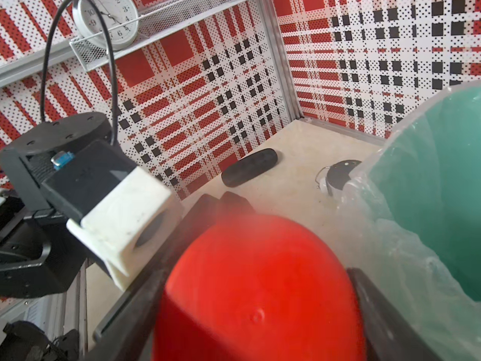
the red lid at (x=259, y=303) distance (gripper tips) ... 0.026 meters
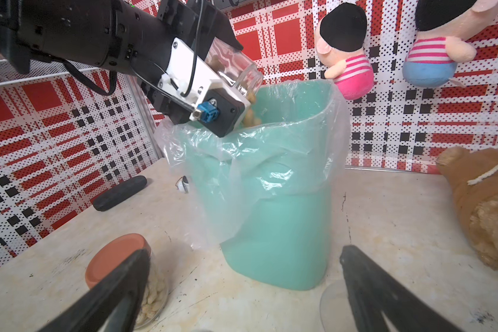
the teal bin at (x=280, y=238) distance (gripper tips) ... 0.172 meters
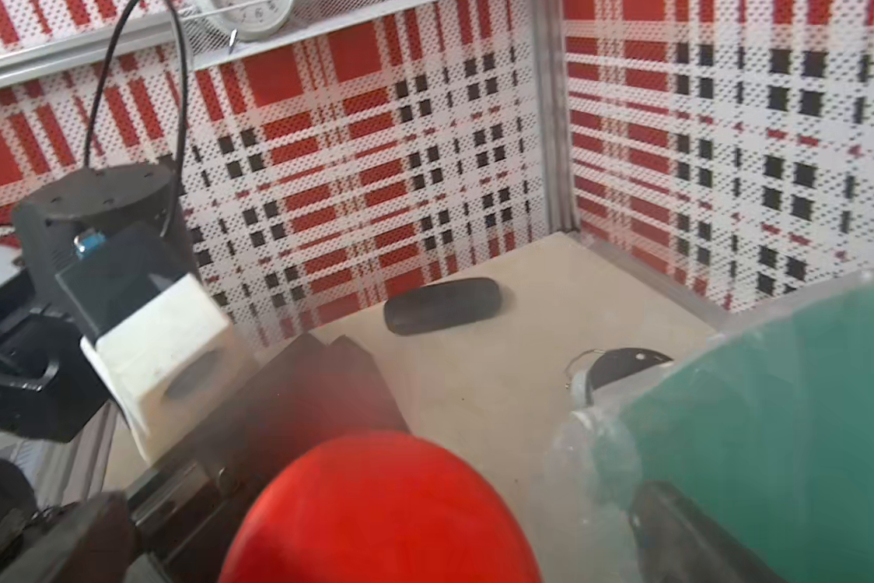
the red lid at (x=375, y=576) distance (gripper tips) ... 0.007 meters
